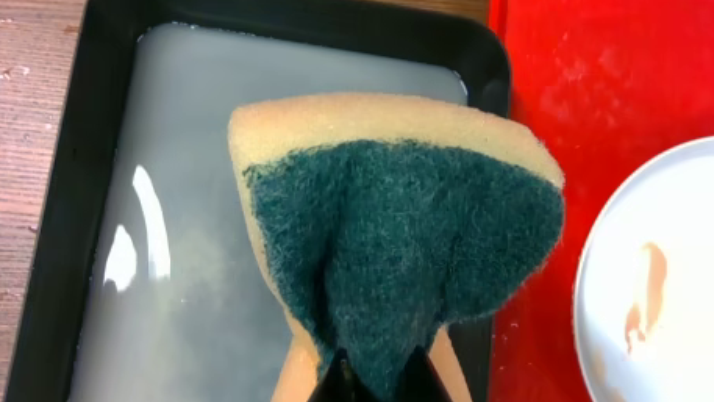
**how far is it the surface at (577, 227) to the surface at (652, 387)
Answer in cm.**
approx. 9.0 centimeters

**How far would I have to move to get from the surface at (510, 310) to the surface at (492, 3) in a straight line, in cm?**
approx. 15.7 centimeters

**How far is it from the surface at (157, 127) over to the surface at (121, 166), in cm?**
approx. 2.5 centimeters

